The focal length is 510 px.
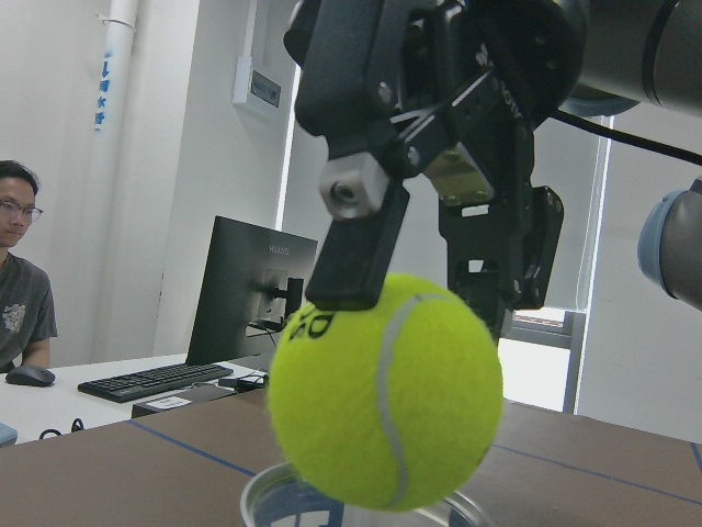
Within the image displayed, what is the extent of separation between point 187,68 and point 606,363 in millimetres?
2332

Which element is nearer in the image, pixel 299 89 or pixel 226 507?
pixel 299 89

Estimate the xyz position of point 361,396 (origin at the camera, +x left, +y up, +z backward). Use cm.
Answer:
(-0.3, -3.3, -12.9)

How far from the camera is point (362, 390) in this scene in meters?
0.13

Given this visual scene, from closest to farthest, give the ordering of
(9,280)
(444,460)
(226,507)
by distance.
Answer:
(444,460)
(226,507)
(9,280)

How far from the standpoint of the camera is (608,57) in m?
0.27

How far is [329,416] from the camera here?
132 mm

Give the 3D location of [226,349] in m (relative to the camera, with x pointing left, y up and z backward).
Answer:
(0.279, -0.188, -1.141)

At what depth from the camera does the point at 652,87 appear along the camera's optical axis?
0.27 m

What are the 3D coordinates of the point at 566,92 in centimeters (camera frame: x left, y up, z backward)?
(-8.8, 7.1, -20.8)

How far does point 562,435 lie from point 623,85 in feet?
2.91

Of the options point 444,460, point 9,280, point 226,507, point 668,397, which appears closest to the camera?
point 444,460

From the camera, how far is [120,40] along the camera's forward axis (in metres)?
2.42

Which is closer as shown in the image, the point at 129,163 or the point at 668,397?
the point at 668,397

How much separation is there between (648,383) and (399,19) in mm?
2484

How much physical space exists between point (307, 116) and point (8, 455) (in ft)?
2.20

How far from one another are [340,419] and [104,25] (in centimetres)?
295.7

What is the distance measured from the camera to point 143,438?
0.72 metres

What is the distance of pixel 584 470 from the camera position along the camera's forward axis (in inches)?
32.32

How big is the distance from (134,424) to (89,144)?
216.6 centimetres

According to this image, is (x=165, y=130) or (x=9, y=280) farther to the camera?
(x=165, y=130)

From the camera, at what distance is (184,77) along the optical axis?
92.70 inches

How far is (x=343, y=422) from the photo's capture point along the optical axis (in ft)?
0.43
